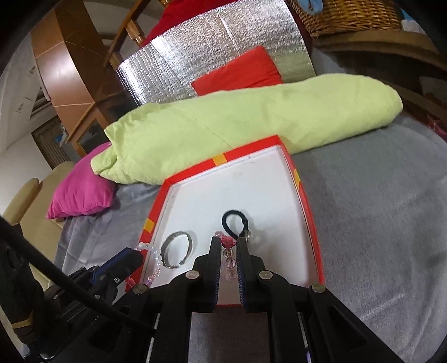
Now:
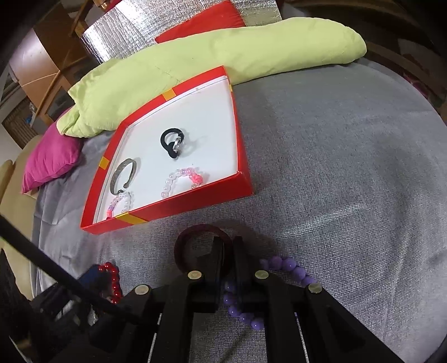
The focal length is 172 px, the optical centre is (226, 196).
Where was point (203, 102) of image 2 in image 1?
[261, 179]
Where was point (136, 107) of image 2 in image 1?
[182, 167]
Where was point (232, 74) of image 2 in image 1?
[287, 145]
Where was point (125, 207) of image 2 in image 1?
hidden
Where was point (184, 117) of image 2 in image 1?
[242, 193]
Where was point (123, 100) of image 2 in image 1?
[168, 157]
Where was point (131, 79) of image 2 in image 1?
[178, 136]
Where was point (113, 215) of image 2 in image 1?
hidden
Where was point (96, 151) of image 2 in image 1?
[132, 199]
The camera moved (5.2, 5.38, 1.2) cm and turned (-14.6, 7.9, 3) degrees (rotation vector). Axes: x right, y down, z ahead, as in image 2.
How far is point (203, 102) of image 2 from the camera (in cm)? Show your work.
Same point in image 1: (261, 179)
Lens distortion: too large to triangulate
Depth by eye ≈ 24.3 cm
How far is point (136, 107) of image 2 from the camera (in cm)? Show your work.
Same point in image 1: (182, 167)
Lens distortion: too large to triangulate
Depth by eye ≈ 30.5 cm
